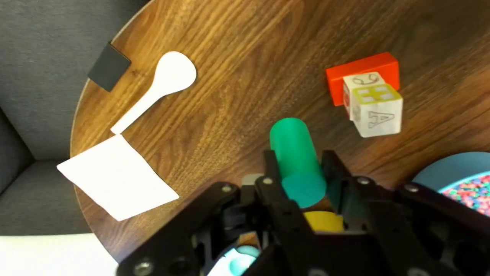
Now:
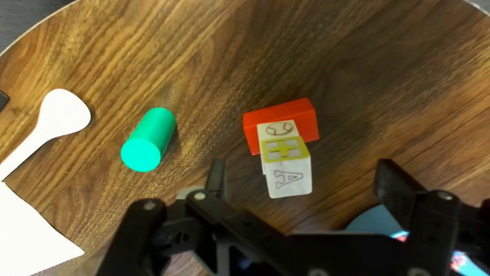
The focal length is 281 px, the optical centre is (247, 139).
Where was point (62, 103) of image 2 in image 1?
[174, 64]
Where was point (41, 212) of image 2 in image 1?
[148, 161]
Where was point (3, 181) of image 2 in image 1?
[121, 133]
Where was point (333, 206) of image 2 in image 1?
[402, 157]
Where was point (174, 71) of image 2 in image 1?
[267, 32]
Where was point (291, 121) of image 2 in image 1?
[376, 72]
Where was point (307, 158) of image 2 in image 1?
[399, 99]
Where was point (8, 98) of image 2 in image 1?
[130, 61]
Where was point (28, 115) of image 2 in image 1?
[144, 76]
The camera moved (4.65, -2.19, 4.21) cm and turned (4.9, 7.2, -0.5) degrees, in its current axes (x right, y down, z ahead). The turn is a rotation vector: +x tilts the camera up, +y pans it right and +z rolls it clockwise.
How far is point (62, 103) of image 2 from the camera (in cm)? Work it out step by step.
Same point in image 1: (174, 64)
Lens distortion: small
With the camera's turn undone = (174, 64) rotated by (-4.9, -7.2, 0.5) degrees = (137, 86)
Parallax in x = 137 - 62 = 75 px
Pixels from centre = 137 - 247 = -110 px
Depth = (focal length × move right - pixels from centre × move ahead) / parallax = (281 × 4.65 - (-110) × 4.21) / 75 = (1306.65 - (-463.1)) / 75 = 1769.75 / 75 = 23.6 cm
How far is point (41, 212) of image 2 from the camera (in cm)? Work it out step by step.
Same point in image 1: (148, 161)
Lens distortion: small
With the camera's turn undone = (148, 161) rotated by (-4.9, -7.2, 0.5) degrees = (105, 186)
Parallax in x = 105 - 41 = 64 px
Pixels from centre = 105 - 247 = -142 px
Depth = (focal length × move right - pixels from centre × move ahead) / parallax = (281 × 4.65 - (-142) × 4.21) / 64 = (1306.65 - (-597.82)) / 64 = 1904.47 / 64 = 29.8 cm
